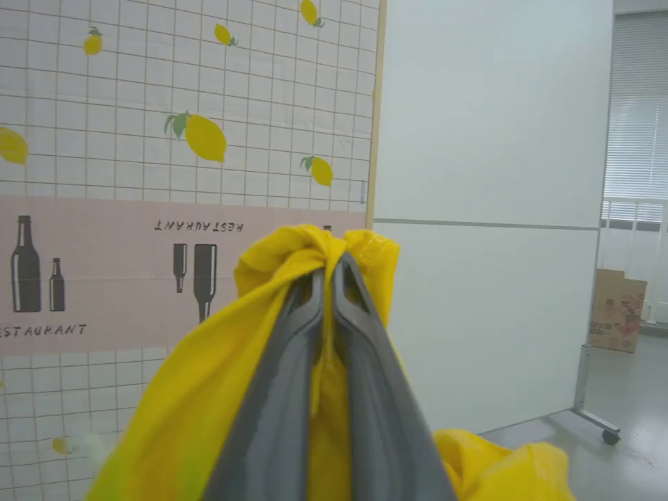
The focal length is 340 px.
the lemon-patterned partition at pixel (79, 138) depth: 597 millimetres
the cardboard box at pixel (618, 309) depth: 1990 millimetres
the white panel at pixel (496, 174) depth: 914 millimetres
